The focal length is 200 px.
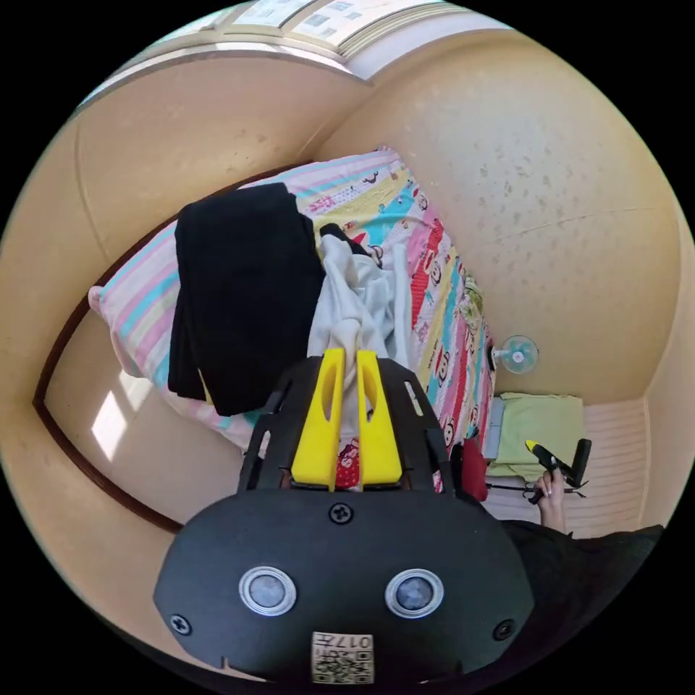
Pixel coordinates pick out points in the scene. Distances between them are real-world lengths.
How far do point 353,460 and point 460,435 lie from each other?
0.90 m

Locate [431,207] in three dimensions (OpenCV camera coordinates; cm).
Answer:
(55.3, -101.4, 113.1)

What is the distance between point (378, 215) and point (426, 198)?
2.570ft

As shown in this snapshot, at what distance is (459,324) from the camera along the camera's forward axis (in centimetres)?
120.6

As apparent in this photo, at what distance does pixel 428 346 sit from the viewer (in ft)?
2.84

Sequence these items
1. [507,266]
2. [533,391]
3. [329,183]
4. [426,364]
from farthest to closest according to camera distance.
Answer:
[533,391]
[507,266]
[426,364]
[329,183]

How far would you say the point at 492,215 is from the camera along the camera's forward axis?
1.00 metres

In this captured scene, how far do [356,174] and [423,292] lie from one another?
0.60 m

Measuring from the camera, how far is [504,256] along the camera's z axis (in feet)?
3.85

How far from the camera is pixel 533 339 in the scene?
1.51 m

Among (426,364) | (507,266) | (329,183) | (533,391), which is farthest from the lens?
(533,391)

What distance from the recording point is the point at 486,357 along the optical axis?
63.12 inches

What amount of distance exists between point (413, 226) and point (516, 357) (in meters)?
1.43

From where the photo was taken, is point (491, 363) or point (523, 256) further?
point (491, 363)

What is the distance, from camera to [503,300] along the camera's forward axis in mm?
1431

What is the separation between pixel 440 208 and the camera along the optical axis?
3.773ft

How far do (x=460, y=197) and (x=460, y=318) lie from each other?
860mm

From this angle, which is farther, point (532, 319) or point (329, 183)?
point (532, 319)

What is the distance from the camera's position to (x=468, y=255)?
132.1 centimetres

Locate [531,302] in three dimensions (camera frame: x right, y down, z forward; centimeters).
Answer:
(152.4, -44.2, 129.3)

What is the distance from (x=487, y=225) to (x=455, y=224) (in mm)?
236

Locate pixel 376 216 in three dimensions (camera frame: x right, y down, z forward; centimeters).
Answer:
(9.9, -54.3, 69.3)

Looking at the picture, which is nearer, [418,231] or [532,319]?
[418,231]
